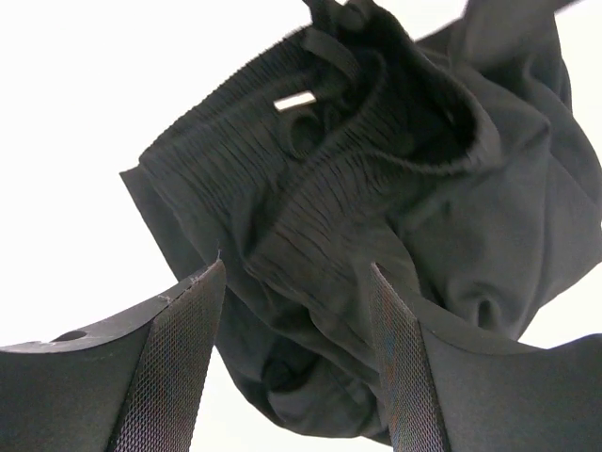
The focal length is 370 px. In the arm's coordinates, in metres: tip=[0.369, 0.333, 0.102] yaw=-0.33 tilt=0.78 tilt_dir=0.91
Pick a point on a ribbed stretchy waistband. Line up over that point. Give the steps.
Ribbed stretchy waistband: pixel (283, 160)
Going straight down, the gripper lands at: (276, 252)
Offset right in the picture ~ 0.007 m
Offset up in the picture ~ 0.045 m
Picture right, in the arm's axes = (cos(yaw), sin(yaw)) = (cos(-0.33), sin(-0.33)) = (0.946, -0.324)
Picture up, in the arm's axes = (-sin(yaw), cos(yaw)) = (0.324, 0.946)
Move = offset right * picture right + offset up * picture up = 0.007 * (0.946, -0.324) + 0.045 * (0.324, 0.946) = (0.021, 0.040) m
New position = tip + move = (0.369, 0.333) + (0.021, 0.040) = (0.390, 0.373) m
Length of the move = sqrt(0.021**2 + 0.040**2) = 0.045 m
Lined up already (within 0.02 m)? 0.045 >= 0.02, so no
